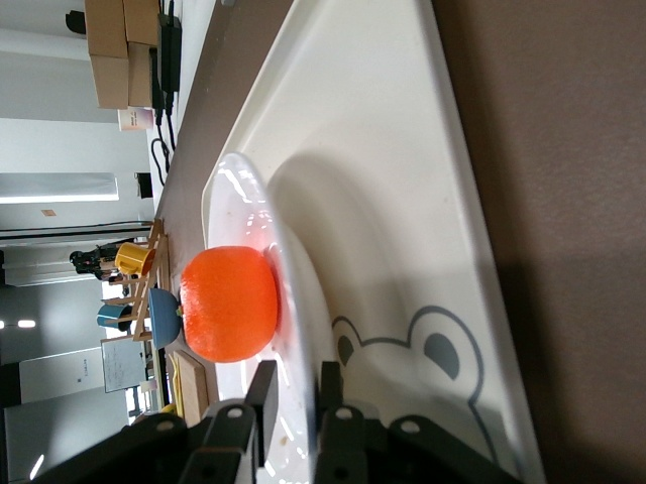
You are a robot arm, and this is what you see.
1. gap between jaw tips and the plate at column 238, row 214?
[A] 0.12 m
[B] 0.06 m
A
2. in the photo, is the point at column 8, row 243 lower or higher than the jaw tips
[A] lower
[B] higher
B
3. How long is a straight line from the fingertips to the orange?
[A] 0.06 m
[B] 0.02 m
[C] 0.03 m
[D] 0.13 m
A
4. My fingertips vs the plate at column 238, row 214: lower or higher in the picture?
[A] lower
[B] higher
A
